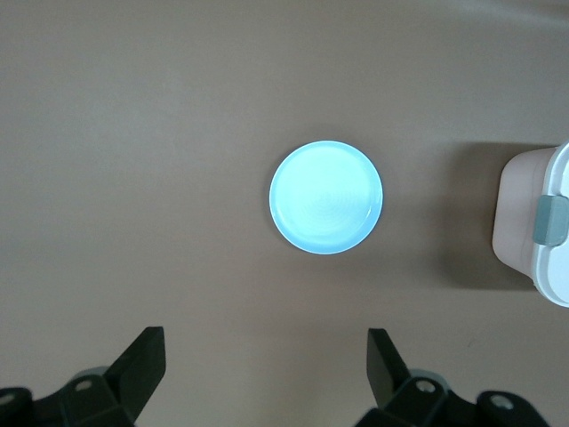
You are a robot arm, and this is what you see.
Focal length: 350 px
1. dist the spot at (23, 394) to the spot at (382, 209)?
(1) 55 centimetres
(2) 86 centimetres
(1)
2. I need to know if the blue plate located at (325, 196) is closer than 20 centimetres to the camera.
(1) Yes
(2) No
(2)
3. Work out how far the spot at (128, 290) is from the camera's viewpoint.
(1) 151 centimetres
(2) 95 centimetres
(3) 59 centimetres
(3)
4. Camera-to-spot at (439, 69) range?
(1) 99 centimetres
(2) 174 centimetres
(3) 56 centimetres
(4) 32 centimetres
(3)
5. how far away is the spot at (135, 202) from the camera in this shot
(1) 120 centimetres
(2) 252 centimetres
(3) 529 centimetres
(4) 57 centimetres
(4)
6. Estimate the true distance between the blue plate located at (325, 196) and the spot at (551, 73).
(1) 43 centimetres
(2) 5 centimetres
(3) 10 centimetres
(4) 21 centimetres
(1)
